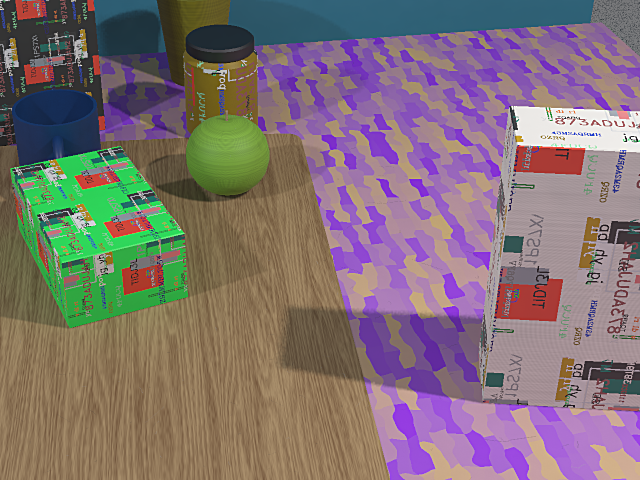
how much farther the spot at pixel column 237, row 10 is than the spot at pixel column 31, row 190	47.0 cm
direct distance the jar at column 220, row 74–the spot at pixel column 230, row 223	17.5 cm
range offset the jar at column 220, row 74 behind the box at column 99, row 235	22.6 cm
farther one between the spot at pixel column 208, row 177 and the spot at pixel column 136, row 253	the spot at pixel column 208, row 177
